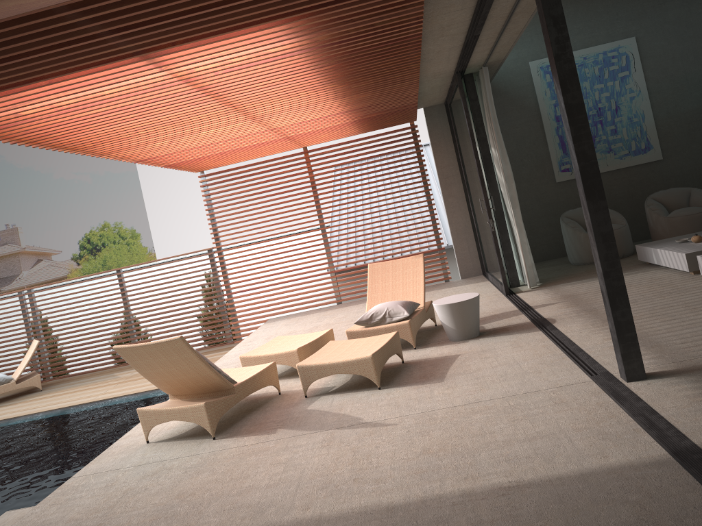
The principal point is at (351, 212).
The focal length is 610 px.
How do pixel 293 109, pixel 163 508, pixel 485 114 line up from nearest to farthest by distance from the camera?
pixel 163 508, pixel 293 109, pixel 485 114

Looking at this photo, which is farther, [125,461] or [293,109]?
[293,109]

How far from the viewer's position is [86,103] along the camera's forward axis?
4928 mm

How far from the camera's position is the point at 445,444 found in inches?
138

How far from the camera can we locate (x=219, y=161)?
986 cm

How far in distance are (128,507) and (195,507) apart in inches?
20.4

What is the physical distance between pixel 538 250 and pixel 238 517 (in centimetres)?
792

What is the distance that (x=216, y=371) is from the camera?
4703 mm

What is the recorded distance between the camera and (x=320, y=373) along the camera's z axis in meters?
5.03

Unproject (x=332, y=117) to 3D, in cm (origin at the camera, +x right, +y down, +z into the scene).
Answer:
(-25, -127, 810)

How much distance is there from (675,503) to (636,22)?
9231 millimetres

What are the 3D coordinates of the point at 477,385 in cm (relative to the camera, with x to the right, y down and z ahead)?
(93, 127, 444)

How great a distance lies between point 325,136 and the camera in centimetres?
970

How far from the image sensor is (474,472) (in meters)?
3.08

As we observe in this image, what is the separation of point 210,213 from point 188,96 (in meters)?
5.48

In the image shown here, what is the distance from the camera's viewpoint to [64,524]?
11.7ft

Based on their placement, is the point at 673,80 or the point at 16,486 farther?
the point at 673,80

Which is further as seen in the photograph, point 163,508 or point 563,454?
point 163,508

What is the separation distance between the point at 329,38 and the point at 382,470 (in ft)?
10.0

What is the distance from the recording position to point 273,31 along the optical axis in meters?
4.20

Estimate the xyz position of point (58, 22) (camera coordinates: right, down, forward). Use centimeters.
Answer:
(-159, -103, 330)

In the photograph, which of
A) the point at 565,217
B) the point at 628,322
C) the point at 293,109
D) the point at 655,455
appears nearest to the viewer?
the point at 655,455

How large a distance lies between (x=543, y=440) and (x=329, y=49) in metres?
3.30
